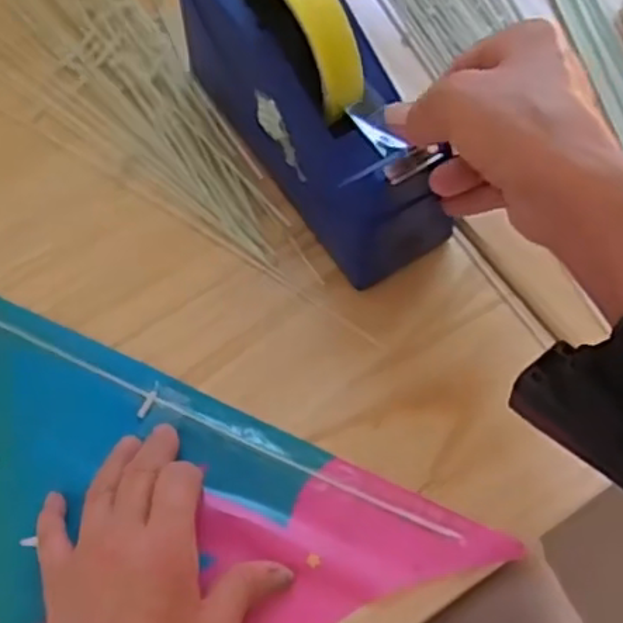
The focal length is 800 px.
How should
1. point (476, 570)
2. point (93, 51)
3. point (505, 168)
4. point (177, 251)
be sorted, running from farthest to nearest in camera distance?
point (93, 51) → point (177, 251) → point (476, 570) → point (505, 168)

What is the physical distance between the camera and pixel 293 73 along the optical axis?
0.442m

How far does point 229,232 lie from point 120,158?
0.295 feet

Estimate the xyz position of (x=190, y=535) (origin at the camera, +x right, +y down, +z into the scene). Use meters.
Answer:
(-0.059, 0.108, 0.374)

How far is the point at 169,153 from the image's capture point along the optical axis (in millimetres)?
518

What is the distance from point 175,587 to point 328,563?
9.5 centimetres

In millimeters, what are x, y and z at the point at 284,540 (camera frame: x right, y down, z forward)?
(-15, 125, 424)

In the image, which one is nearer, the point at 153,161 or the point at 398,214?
the point at 398,214

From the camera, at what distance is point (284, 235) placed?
0.500m

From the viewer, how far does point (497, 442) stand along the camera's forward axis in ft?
1.462

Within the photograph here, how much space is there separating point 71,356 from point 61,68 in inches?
8.09

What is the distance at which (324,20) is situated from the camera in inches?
16.50

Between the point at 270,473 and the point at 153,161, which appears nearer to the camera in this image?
the point at 270,473

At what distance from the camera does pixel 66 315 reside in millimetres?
486

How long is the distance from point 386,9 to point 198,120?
0.151 metres

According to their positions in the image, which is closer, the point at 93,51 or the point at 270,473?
the point at 270,473

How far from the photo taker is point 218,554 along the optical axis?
1.381ft

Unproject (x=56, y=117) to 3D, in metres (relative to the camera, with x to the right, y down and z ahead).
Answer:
(-0.167, -0.126, 0.535)

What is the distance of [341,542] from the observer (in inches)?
16.64

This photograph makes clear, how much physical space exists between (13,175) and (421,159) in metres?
0.271

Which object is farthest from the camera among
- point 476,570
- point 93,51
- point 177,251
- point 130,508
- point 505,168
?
point 93,51

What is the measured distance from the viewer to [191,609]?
35.7 cm

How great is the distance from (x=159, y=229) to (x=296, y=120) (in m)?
0.116
